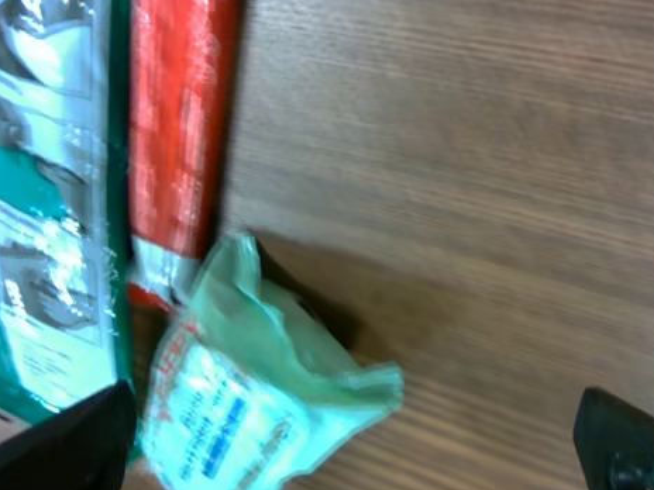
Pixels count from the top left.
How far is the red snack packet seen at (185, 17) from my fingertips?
I'd put it at 11.3 cm.
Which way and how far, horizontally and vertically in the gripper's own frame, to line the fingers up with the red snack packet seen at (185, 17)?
The gripper should go 4.8 cm to the left and 7.5 cm up.
